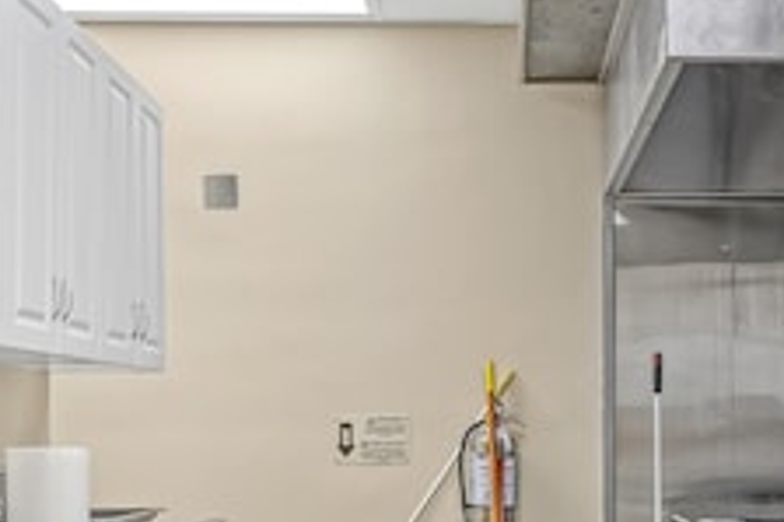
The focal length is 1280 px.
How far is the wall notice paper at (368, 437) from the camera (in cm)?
497.3
